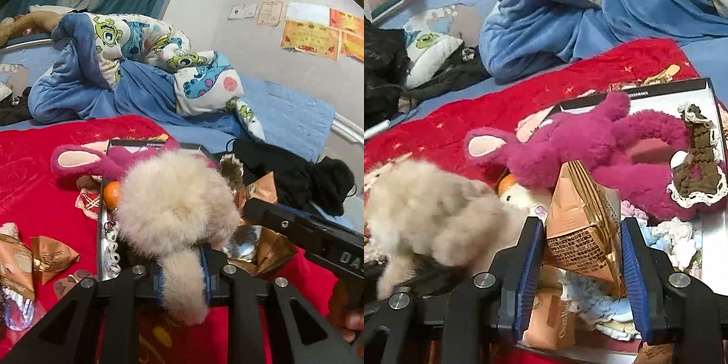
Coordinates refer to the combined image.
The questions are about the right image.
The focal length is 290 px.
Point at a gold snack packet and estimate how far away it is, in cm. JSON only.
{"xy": [582, 227], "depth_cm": 10.4}
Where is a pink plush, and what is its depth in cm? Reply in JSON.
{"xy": [582, 138], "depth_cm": 23.0}
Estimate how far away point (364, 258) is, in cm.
25.2
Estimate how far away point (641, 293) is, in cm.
7.7
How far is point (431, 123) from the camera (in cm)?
65.7
